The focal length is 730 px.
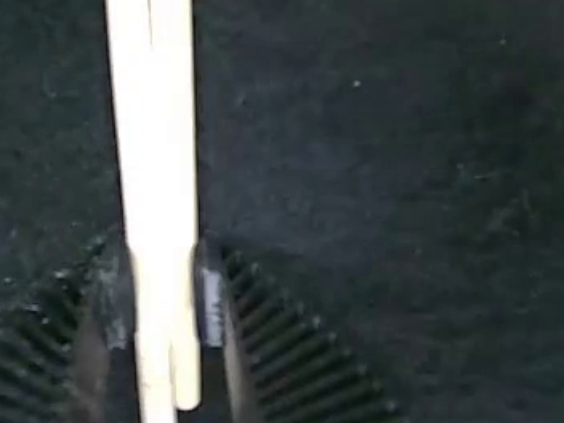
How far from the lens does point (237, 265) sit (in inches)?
4.62

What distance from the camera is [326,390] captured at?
96 millimetres

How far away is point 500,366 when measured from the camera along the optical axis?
143 mm

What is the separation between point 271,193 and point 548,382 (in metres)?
0.069

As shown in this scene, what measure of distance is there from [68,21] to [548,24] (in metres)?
0.070

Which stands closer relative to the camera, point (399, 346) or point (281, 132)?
point (281, 132)

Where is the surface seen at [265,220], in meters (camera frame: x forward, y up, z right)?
(0.119, -0.001, -0.003)

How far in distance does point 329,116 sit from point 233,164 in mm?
17

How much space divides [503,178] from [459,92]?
0.018 meters

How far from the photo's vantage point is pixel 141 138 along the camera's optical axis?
0.110m

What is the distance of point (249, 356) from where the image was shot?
101mm

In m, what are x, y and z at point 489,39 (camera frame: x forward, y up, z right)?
(0.110, 0.026, 0.030)

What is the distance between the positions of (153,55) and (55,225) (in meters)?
0.032

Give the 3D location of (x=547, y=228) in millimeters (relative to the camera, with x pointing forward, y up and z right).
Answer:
(128, -3, 44)

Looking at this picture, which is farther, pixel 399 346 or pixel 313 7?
pixel 399 346

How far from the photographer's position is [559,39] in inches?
4.39

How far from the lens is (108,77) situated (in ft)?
0.341

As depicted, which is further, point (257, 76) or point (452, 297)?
point (452, 297)

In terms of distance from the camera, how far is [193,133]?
111 mm

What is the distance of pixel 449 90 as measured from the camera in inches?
4.44

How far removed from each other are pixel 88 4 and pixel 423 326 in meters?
0.081
